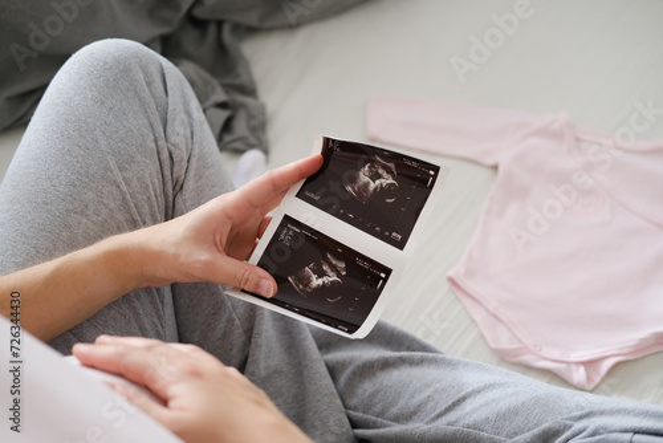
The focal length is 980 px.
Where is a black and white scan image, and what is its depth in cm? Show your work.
Position in the image: (371, 189)
Edge pixels: (312, 175), (424, 203)
Span in pixels = sqrt((424 - 312)^2 + (203 - 175)^2) = 115 px
Real span ≈ 9.3 cm
Depth = focal length * real span / span in pixels = 980 * 9.3 / 115 = 79.3 cm
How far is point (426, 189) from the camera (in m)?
0.783
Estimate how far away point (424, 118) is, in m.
1.073
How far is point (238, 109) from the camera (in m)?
1.099
